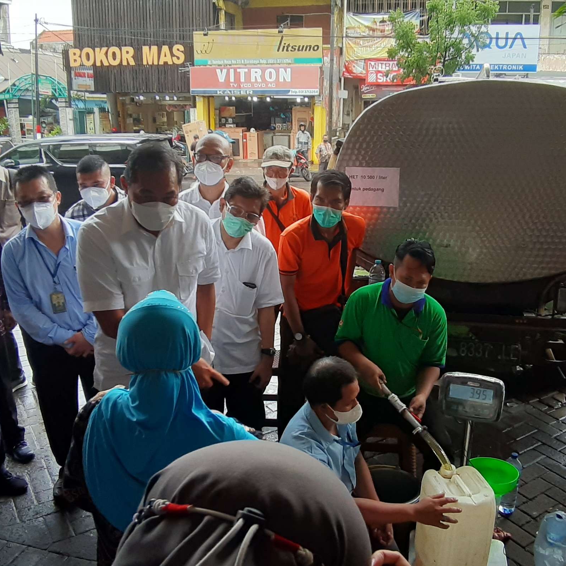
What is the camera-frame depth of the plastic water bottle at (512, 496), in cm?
336.3
